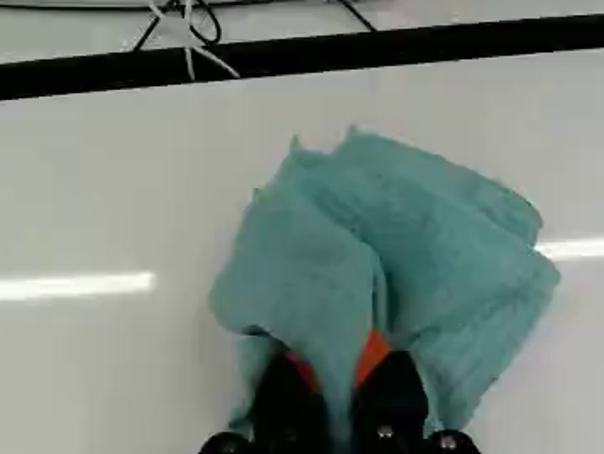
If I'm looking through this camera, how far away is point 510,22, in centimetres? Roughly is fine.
roughly 29 cm
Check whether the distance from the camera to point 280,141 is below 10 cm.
no
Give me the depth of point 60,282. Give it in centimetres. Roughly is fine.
roughly 24 cm
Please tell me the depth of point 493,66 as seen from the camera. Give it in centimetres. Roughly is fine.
roughly 28 cm
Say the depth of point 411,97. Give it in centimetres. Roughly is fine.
roughly 28 cm
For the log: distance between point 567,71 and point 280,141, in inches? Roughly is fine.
roughly 8 in
